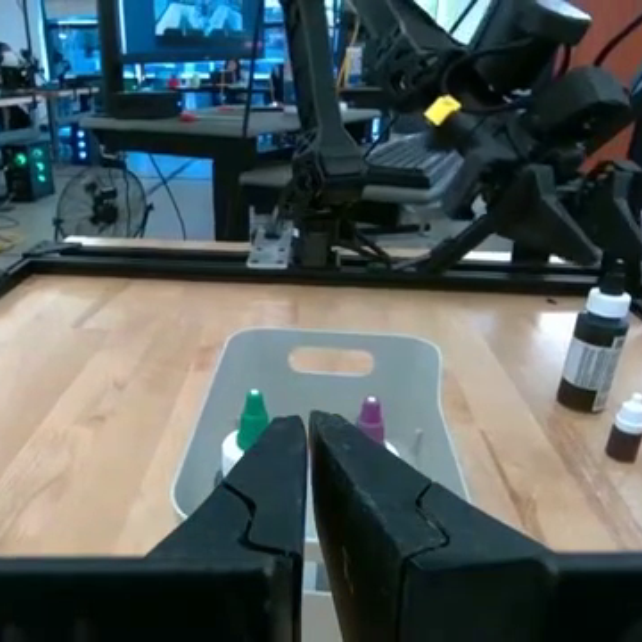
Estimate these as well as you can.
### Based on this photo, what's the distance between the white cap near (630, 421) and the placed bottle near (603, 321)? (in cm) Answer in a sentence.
From the white cap near (630, 421) to the placed bottle near (603, 321) it is 8 centimetres.

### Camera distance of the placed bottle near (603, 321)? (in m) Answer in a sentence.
The placed bottle near (603, 321) sits 0.43 metres from the camera.

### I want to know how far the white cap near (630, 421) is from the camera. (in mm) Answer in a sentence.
The camera is separated from the white cap near (630, 421) by 395 millimetres.

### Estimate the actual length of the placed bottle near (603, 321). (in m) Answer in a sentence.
The longest side of the placed bottle near (603, 321) is approximately 0.12 metres.

